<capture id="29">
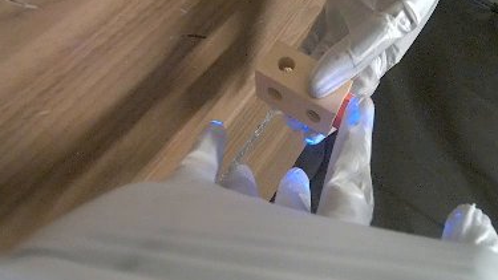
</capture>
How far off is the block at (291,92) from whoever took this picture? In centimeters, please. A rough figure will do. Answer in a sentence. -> Along the camera's viewing axis, the block at (291,92) is 18 centimetres out.
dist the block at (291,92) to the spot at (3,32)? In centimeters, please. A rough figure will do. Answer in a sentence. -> A straight line from the block at (291,92) to the spot at (3,32) would be 13 centimetres long.
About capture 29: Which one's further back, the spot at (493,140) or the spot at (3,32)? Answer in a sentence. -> Between the spot at (493,140) and the spot at (3,32), the more distant from the lens is the spot at (493,140).
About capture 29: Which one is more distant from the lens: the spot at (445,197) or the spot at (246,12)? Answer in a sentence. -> As for the spot at (445,197) and the spot at (246,12), the farther away is the spot at (445,197).
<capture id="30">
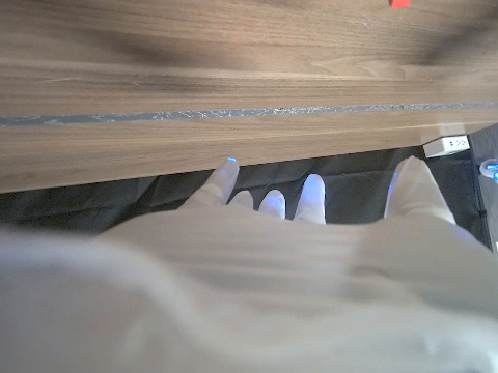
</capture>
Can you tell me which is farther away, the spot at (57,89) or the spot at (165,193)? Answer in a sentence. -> Between the spot at (57,89) and the spot at (165,193), the greater distance from the camera belongs to the spot at (165,193).
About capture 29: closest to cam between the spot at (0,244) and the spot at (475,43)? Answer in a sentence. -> Of the spot at (0,244) and the spot at (475,43), the camera is closer to the spot at (0,244).
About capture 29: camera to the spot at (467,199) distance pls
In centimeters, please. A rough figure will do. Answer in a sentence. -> The camera is separated from the spot at (467,199) by 59 centimetres.
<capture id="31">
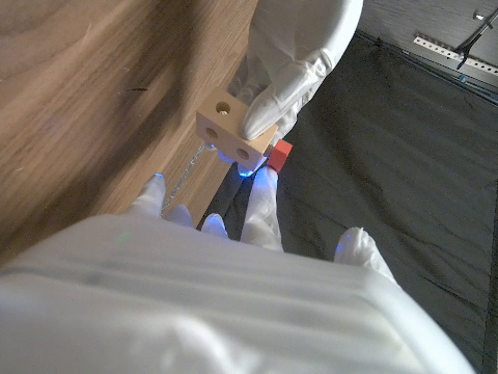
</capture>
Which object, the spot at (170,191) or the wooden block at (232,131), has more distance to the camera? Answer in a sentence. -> Between the spot at (170,191) and the wooden block at (232,131), the object deeper in the scene is the spot at (170,191).
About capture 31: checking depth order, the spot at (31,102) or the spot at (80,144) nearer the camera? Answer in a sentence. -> In the depth comparison of the spot at (31,102) and the spot at (80,144), the closer one is the spot at (31,102).
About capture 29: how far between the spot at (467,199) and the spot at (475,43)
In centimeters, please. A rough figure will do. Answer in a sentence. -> The estimated distance from the spot at (475,43) to the spot at (467,199) is 47 centimetres.
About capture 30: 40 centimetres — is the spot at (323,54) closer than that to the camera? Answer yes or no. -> Yes.
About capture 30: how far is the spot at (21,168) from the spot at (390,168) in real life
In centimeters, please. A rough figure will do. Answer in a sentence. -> The straight-line distance between the spot at (390,168) and the spot at (21,168) is 84 centimetres.
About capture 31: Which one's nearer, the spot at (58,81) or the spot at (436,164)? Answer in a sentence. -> Checking the spot at (58,81) against the spot at (436,164), the one with less depth is the spot at (58,81).
